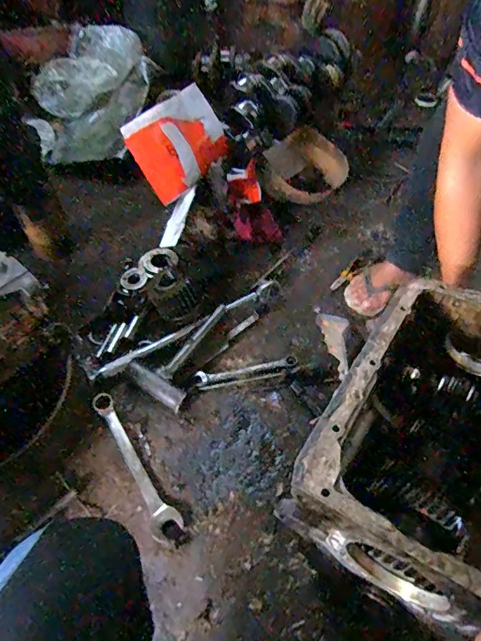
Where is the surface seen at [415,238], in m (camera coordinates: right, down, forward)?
(0.474, -0.220, 1.177)

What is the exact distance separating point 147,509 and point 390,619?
0.41 metres

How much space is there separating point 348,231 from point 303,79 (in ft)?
1.40

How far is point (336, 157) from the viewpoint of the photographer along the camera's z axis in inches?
48.16

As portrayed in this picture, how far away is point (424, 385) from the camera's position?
775 millimetres

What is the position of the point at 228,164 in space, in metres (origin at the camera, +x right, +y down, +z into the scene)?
(-0.027, -0.359, 1.005)

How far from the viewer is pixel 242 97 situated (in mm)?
1074

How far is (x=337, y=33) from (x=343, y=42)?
3.0cm

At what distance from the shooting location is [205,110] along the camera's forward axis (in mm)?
915

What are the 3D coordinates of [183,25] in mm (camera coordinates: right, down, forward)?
(-239, -1231, 1816)

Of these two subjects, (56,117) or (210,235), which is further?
(56,117)

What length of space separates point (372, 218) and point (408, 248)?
0.14 m

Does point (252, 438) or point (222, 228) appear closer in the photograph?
point (252, 438)

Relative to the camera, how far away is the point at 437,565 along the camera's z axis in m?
0.39

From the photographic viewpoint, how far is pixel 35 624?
0.41 meters

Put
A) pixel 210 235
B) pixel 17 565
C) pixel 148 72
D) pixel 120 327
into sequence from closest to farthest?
pixel 17 565, pixel 120 327, pixel 210 235, pixel 148 72

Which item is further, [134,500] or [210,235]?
[210,235]

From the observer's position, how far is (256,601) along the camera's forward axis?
67.2cm

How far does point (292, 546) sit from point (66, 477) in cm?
41.1

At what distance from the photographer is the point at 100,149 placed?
139.9 cm

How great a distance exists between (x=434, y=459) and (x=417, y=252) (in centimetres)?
61.2

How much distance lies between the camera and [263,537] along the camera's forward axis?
0.72 m

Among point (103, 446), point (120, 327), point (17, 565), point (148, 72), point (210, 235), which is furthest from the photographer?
point (148, 72)
